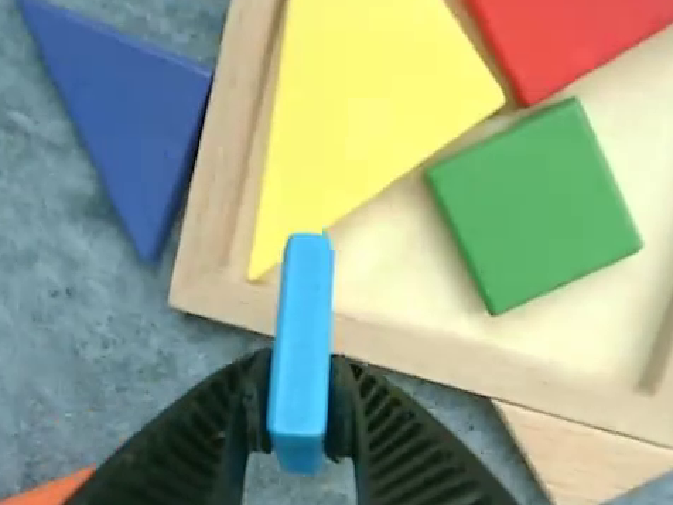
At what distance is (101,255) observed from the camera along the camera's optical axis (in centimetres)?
15.7

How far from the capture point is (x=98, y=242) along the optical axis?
0.157m

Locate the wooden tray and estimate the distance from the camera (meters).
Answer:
(464,358), 0.143 meters

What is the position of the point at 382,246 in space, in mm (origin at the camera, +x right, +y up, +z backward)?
(11, 1, -146)

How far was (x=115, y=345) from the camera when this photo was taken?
6.33 inches

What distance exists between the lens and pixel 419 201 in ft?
0.470

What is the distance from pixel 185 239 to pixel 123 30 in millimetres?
50

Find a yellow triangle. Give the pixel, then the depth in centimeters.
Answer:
(358, 81), 13.4 centimeters

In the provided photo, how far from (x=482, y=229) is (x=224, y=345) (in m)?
0.069

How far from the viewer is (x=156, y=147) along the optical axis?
0.466 ft

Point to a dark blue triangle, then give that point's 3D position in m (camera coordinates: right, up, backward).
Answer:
[126, 102], at (-0.046, 0.033, -0.141)

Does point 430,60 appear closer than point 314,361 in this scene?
No

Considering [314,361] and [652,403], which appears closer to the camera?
[314,361]

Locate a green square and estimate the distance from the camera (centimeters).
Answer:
(533, 204), 13.4 centimeters

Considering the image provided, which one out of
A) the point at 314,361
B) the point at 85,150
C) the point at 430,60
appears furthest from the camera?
the point at 85,150

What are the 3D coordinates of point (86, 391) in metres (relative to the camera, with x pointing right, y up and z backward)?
(-0.063, -0.035, -0.163)

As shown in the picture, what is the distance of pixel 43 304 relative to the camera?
0.161m

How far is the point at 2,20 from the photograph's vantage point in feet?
0.492

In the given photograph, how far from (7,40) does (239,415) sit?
108mm

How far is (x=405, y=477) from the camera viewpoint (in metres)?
0.092

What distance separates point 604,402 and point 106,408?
12.0 centimetres
